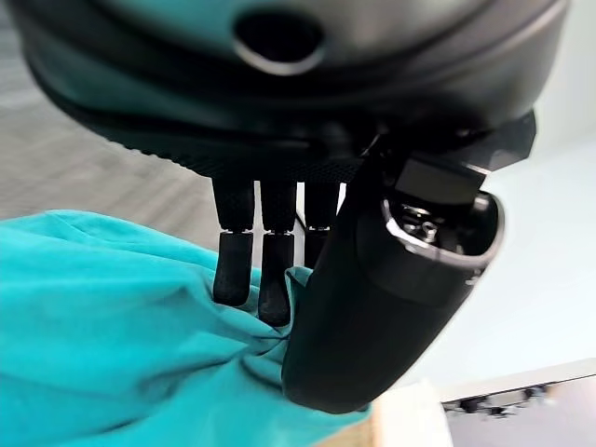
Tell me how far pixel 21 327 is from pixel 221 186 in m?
0.11

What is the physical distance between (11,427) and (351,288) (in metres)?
0.16

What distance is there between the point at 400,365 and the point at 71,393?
144 millimetres

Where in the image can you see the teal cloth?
[111, 317]

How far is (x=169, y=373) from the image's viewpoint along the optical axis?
0.13m

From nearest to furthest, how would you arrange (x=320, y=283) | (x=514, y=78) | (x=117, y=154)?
(x=514, y=78)
(x=320, y=283)
(x=117, y=154)

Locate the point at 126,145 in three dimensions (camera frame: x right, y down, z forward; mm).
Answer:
(-43, -20, 65)

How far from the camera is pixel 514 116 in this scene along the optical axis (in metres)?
0.06

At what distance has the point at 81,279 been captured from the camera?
5.70 inches

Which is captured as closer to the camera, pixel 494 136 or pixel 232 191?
pixel 494 136

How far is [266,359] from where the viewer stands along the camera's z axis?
0.12 metres

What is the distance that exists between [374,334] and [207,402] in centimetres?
9.0

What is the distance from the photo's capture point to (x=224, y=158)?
7.9cm

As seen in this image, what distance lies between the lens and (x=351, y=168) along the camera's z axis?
0.10 metres

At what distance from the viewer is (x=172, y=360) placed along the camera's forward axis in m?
0.13

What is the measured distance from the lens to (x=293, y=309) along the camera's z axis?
0.10 m

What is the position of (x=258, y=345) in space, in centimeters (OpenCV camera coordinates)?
(-2.4, 4.9, 12.4)
